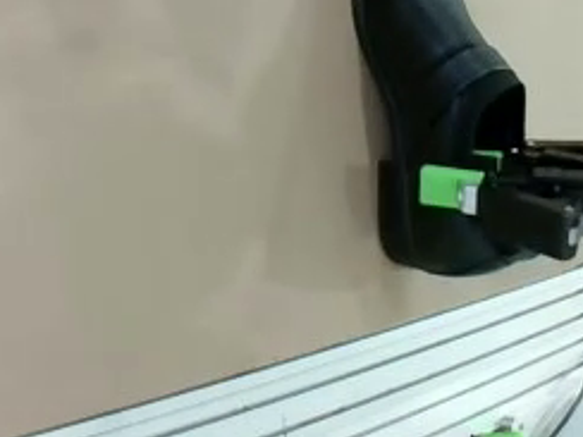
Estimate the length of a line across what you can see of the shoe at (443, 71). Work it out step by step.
Real size ≈ 8.7 cm
Opposite edges: (373, 80), (506, 64)
Apparent size = √((506 − 373)² + (80 − 64)²) = 134 px
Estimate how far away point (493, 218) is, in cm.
47.2
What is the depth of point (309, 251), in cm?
55.0
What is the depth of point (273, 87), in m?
0.526
